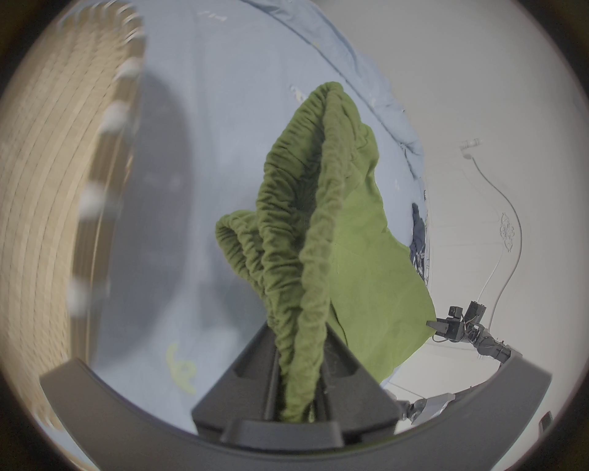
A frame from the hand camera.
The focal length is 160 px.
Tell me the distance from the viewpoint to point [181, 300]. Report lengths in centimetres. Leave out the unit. 9.4
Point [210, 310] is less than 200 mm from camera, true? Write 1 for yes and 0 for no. 1
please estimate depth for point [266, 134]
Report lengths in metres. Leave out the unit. 0.148
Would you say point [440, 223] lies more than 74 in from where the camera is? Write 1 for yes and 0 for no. 0
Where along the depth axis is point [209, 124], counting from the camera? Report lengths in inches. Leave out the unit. 4.4
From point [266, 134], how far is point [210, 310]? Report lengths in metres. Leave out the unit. 0.174
